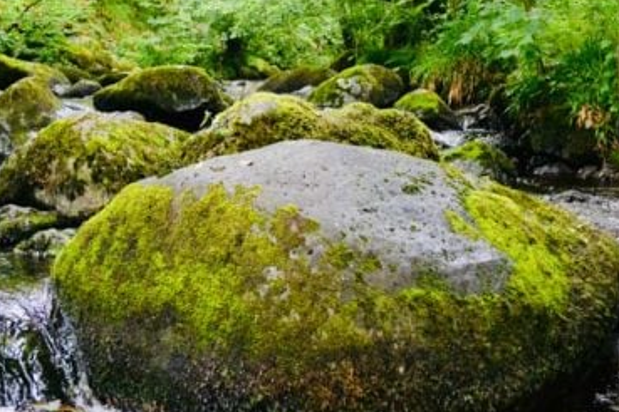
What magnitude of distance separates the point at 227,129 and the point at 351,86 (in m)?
8.53

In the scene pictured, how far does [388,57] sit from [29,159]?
39.3 feet

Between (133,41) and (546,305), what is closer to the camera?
(546,305)

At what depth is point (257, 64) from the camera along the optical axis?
76.2ft

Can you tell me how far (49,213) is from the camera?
694 centimetres

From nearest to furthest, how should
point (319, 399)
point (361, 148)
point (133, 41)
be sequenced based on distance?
point (319, 399) < point (361, 148) < point (133, 41)

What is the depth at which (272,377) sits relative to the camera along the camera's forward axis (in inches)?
146

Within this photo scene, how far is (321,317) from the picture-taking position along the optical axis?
377 centimetres

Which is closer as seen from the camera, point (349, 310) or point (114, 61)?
point (349, 310)

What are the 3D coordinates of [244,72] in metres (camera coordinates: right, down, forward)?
(-1.89, -3.74, 22.73)

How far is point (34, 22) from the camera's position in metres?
20.1

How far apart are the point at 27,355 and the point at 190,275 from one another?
121 centimetres

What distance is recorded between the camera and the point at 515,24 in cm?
1041

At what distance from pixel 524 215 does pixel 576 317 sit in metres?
0.71

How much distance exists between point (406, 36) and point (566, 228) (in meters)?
14.0

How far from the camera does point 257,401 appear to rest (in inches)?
145

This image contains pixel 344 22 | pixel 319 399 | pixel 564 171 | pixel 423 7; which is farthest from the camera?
pixel 344 22

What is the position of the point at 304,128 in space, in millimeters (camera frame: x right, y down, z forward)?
(-47, -581, 6067)

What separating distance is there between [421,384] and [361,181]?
1.30 m

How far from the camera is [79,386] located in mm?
4243

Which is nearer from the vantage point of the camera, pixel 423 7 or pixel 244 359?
pixel 244 359

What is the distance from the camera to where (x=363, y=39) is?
18931 millimetres

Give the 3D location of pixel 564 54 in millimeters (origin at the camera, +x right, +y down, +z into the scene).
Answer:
(3493, -2057, 11430)
